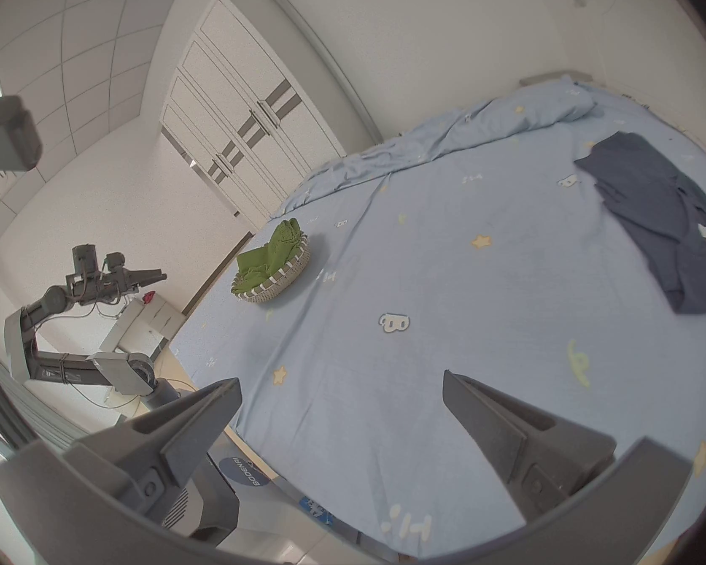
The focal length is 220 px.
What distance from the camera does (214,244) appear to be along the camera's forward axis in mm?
2963

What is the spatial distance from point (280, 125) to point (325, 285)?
57.27 inches

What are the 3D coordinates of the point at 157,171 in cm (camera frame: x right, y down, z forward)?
(-279.0, -158.4, 218.2)

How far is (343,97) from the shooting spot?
4.479ft

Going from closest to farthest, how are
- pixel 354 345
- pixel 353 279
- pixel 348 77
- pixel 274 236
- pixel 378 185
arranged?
pixel 354 345, pixel 353 279, pixel 274 236, pixel 378 185, pixel 348 77

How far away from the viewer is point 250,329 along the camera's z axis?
1.768 feet

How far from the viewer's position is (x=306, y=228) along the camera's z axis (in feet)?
2.724

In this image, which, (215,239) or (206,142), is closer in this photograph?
(206,142)

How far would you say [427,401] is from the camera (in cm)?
23.1

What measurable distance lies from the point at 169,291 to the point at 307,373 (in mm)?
3325

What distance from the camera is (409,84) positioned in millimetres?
1195

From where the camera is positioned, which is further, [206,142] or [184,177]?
[184,177]

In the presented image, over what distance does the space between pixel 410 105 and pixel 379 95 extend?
24.3 cm

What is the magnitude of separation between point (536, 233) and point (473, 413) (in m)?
0.351

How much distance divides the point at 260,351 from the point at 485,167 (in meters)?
0.703

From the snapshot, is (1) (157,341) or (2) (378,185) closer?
(2) (378,185)

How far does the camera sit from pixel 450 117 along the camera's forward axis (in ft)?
2.264

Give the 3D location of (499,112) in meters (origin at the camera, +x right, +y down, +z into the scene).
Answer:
(0.494, -0.547, 0.522)

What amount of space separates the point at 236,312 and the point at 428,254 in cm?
60.6

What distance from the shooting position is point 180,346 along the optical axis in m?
0.761

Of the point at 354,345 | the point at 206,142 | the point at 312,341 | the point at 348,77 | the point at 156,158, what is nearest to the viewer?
the point at 354,345

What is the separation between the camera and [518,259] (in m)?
0.281

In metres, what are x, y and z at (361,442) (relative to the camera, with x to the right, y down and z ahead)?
(0.013, 0.193, 0.232)
